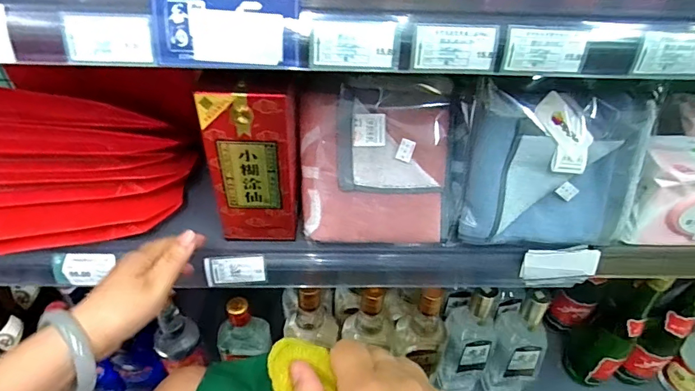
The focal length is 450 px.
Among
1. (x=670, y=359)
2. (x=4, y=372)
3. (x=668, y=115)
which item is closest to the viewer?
(x=4, y=372)

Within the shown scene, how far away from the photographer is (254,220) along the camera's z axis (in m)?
0.490

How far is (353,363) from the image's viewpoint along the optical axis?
254mm

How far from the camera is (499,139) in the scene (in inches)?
18.24

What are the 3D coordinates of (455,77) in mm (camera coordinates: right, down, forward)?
(118, -128, 486)

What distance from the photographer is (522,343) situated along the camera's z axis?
2.229 ft

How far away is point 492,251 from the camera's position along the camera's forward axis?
517 millimetres

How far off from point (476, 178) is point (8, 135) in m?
0.557

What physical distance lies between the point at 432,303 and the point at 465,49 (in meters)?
0.378

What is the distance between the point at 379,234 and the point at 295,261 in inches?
4.04

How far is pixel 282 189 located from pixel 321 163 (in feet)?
0.194

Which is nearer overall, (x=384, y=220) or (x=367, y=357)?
(x=367, y=357)

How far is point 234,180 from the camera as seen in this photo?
45.4 cm

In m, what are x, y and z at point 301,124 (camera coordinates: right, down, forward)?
(-0.051, -0.078, 0.490)

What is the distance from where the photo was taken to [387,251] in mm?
527

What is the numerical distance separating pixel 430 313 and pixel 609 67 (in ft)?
1.276

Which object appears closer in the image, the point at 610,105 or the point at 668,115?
the point at 610,105

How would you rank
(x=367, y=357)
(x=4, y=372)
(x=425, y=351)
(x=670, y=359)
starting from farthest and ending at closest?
(x=670, y=359)
(x=425, y=351)
(x=4, y=372)
(x=367, y=357)

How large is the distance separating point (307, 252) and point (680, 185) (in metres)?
0.404

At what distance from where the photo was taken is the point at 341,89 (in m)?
0.475

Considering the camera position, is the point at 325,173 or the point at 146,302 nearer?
the point at 146,302

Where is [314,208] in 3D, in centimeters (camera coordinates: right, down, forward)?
(-3.7, 1.5, 49.9)

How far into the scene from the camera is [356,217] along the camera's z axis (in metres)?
0.498
